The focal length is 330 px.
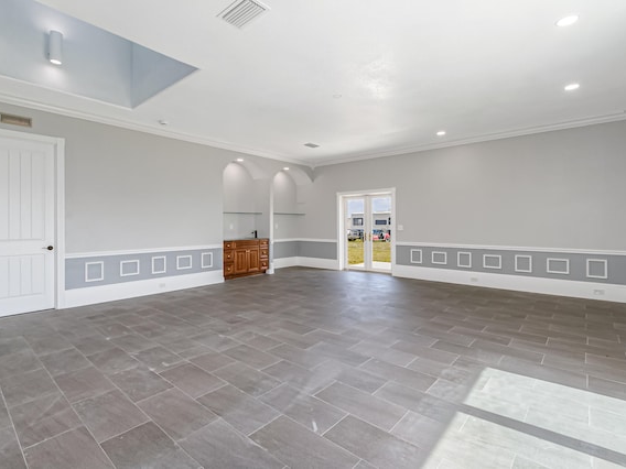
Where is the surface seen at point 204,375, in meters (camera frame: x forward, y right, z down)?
(2.80, -0.94, 1.22)

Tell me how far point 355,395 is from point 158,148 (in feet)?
18.0

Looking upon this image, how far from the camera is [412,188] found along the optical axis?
7.52 m

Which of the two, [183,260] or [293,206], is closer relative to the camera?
[183,260]

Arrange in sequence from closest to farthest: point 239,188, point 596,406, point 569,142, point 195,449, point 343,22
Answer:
point 195,449 < point 596,406 < point 343,22 < point 569,142 < point 239,188

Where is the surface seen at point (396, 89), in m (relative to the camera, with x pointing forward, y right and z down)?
(4.27, 1.08, -1.88)

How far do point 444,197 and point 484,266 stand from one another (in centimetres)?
163

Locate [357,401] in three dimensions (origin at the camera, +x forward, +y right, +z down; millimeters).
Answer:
(2406, 326, 1225)

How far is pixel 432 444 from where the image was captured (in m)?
1.94

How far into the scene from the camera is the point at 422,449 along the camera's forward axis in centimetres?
190

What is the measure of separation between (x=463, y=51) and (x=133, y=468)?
430 cm

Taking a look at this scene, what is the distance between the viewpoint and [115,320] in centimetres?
430

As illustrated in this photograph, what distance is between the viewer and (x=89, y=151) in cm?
510

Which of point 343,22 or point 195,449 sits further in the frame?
point 343,22

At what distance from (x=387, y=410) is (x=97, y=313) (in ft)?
14.2

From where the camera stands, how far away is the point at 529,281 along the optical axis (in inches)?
241

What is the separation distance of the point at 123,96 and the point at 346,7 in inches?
152

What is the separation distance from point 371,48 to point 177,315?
4125 millimetres

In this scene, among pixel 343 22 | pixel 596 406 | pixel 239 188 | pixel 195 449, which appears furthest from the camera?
pixel 239 188

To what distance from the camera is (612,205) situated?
212 inches

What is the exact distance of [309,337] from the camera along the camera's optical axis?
12.2 ft

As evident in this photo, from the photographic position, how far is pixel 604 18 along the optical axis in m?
2.84

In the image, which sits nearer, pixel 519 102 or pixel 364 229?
pixel 519 102
